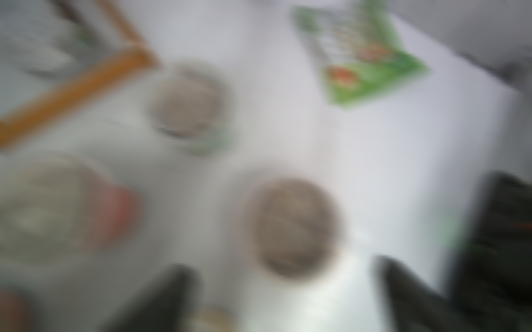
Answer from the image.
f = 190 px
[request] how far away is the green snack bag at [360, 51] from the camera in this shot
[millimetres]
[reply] 231
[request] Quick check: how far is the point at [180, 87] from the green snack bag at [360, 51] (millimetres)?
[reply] 213
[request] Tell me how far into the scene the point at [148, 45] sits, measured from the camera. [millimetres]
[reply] 224
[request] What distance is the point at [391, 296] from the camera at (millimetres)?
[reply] 87
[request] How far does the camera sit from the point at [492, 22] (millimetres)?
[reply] 261
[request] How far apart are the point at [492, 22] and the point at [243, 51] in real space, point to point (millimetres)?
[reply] 350
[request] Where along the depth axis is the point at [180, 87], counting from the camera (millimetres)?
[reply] 145
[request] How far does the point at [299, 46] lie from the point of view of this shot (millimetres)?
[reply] 241
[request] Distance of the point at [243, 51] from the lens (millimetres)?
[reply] 233
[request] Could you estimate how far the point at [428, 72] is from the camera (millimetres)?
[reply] 243
